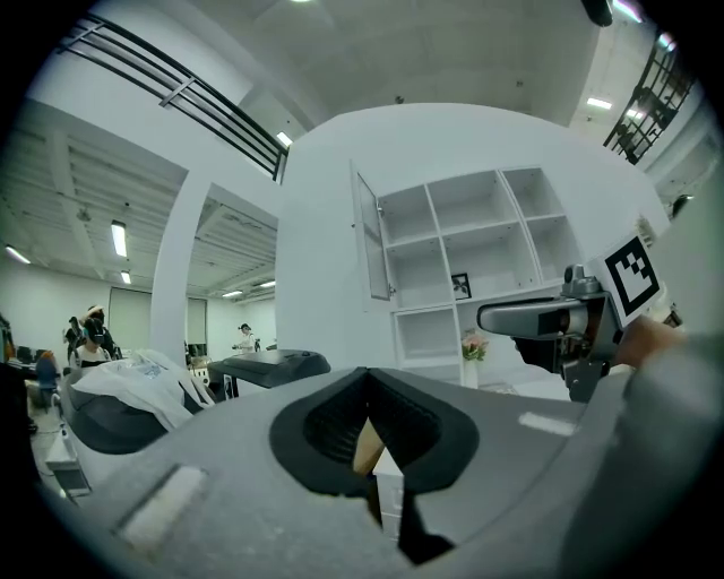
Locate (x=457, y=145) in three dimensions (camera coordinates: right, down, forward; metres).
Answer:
(0.716, -1.073, 0.972)

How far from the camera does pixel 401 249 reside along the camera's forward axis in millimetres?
866

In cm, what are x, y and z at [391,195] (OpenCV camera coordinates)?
(16.3, -51.3, 87.8)

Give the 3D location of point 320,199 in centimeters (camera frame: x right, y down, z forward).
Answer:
(-38.0, -79.2, 142.5)

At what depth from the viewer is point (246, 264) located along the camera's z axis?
10.069ft

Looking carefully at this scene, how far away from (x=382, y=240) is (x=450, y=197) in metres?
0.529

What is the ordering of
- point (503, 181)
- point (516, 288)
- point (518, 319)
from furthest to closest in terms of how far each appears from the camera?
point (516, 288), point (503, 181), point (518, 319)

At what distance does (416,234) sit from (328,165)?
1193mm

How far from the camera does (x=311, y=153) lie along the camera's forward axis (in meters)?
1.642

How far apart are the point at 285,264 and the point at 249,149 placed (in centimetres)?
154.3

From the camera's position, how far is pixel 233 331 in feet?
16.830

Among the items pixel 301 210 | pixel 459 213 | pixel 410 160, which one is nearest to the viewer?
pixel 459 213

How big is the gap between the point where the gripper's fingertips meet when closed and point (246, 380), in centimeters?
81.4

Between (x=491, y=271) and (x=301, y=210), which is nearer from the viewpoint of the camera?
(x=491, y=271)

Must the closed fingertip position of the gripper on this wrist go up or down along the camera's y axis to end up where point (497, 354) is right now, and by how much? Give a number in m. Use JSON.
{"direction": "down", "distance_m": 0.308}

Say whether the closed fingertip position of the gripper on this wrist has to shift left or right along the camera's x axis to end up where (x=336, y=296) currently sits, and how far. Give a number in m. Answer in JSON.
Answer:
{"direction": "left", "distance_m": 0.195}

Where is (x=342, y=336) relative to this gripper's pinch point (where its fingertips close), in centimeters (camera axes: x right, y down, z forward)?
(-15.0, 28.8, 103.6)

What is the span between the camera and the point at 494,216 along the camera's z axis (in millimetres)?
835

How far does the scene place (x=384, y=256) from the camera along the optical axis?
2.616ft

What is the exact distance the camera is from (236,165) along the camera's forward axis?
3.818ft

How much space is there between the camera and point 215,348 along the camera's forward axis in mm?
4629

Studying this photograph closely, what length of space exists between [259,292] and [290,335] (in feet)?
13.545

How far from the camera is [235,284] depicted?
385.9 centimetres

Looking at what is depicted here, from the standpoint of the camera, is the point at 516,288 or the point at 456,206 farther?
the point at 456,206

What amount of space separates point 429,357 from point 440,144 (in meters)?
1.510

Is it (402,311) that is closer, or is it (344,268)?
(402,311)

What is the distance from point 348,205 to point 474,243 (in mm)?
946
